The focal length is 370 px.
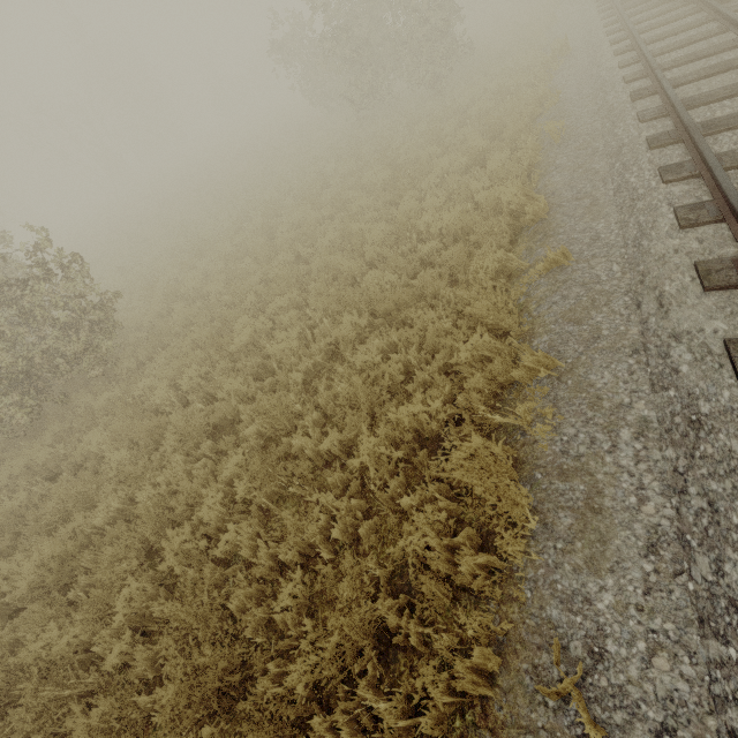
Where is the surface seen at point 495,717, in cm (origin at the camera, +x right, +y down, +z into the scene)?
(89, 246, 261)

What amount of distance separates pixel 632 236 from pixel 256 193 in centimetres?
1499

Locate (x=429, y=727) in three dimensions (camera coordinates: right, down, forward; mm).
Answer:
(453, 2680, 2762)

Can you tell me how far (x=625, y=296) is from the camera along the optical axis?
4371 mm

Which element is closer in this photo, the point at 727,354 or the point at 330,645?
the point at 330,645

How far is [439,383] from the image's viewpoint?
4.83 metres

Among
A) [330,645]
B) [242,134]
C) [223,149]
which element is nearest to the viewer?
[330,645]

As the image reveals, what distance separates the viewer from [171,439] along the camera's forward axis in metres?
6.10

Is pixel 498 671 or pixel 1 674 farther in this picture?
pixel 1 674

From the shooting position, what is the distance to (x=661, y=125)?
6.41 m

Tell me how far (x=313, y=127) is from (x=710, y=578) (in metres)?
25.7

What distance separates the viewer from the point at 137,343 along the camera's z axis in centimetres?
965

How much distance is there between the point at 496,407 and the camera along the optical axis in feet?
14.7

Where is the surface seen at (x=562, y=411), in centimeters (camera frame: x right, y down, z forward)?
(195, 42, 372)

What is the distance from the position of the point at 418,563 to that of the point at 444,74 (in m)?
18.3

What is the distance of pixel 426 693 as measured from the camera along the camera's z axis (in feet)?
9.98

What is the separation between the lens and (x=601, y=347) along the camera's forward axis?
403cm

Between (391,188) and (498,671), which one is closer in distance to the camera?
(498,671)

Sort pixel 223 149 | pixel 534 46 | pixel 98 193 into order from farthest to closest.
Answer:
pixel 98 193 > pixel 223 149 > pixel 534 46

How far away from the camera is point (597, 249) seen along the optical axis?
5.11 meters

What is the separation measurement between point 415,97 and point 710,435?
1791cm
